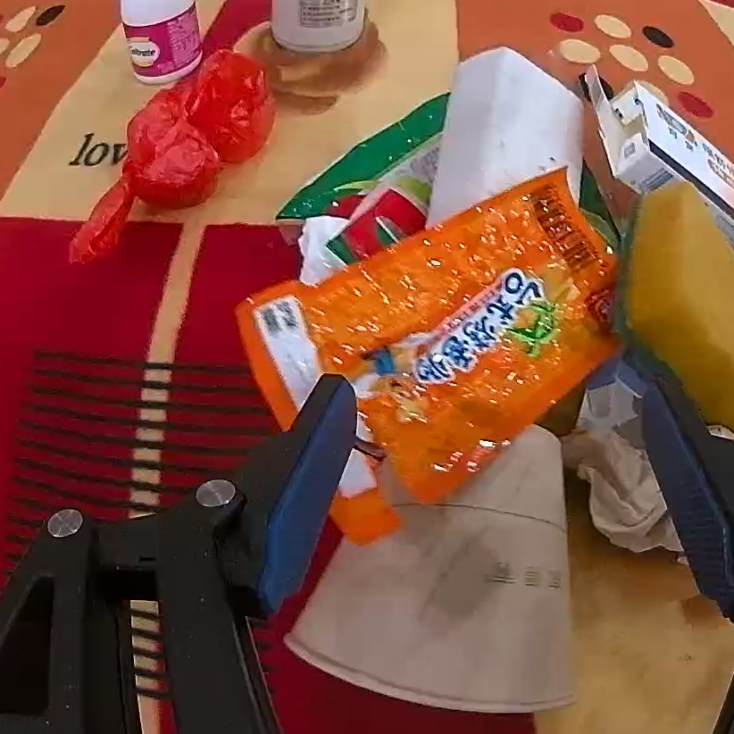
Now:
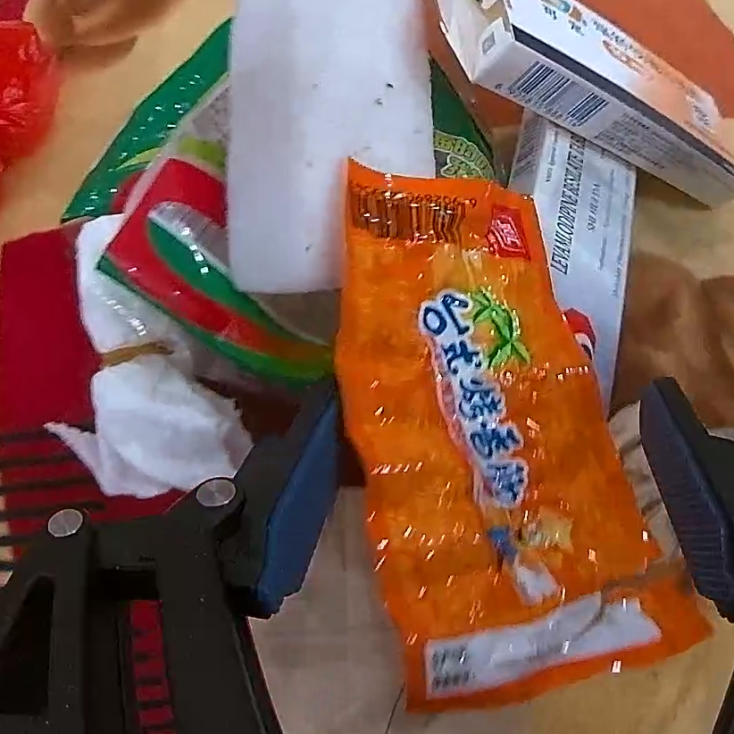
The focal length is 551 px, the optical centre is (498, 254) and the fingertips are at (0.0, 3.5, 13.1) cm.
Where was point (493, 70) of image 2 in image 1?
[630, 170]
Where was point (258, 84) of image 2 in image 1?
[461, 148]
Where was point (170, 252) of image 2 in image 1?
[390, 246]
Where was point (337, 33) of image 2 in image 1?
[523, 119]
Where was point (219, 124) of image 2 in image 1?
[428, 172]
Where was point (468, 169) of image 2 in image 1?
[603, 239]
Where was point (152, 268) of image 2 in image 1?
[377, 253]
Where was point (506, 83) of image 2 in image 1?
[638, 181]
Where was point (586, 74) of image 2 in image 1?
[694, 182]
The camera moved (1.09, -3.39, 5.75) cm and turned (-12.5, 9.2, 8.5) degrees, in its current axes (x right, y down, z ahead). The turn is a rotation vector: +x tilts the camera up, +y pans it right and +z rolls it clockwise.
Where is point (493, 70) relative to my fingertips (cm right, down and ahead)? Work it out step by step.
Match in image 1: (630, 170)
Lens distortion: too large to triangulate
Depth by eye ≈ 15.0 cm
Right of the camera ≈ -0.1 cm
Down from the camera ≈ -5.2 cm
From the fingertips = (right, down, depth) - fingertips = (-0.1, -5.2, 15.0) - (0.0, 3.5, 13.1) = (-0.1, -8.7, 1.9) cm
Is that point where the fingertips would close? no
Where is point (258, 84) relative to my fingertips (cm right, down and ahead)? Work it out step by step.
Match in image 1: (461, 148)
Lens distortion: too large to triangulate
Depth by eye ≈ 11.7 cm
Right of the camera ≈ -5.7 cm
Down from the camera ≈ -4.0 cm
From the fingertips = (right, down, depth) - fingertips = (-5.7, -4.0, 11.7) - (0.0, 3.5, 13.1) = (-5.7, -7.5, -1.4) cm
Is that point where the fingertips would close? no
